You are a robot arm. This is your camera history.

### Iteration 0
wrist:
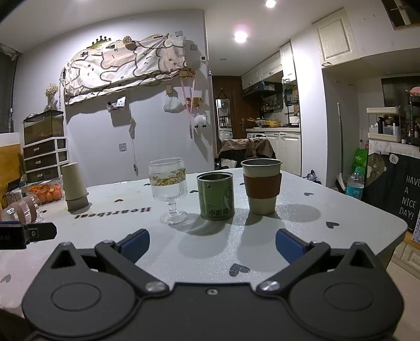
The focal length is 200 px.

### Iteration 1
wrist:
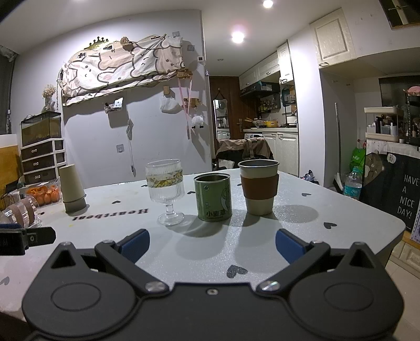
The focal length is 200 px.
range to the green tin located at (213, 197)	362mm
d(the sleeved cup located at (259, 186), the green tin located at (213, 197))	88mm
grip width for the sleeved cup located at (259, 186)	70mm
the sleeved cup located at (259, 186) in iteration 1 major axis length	117mm
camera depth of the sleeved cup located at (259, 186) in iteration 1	362mm
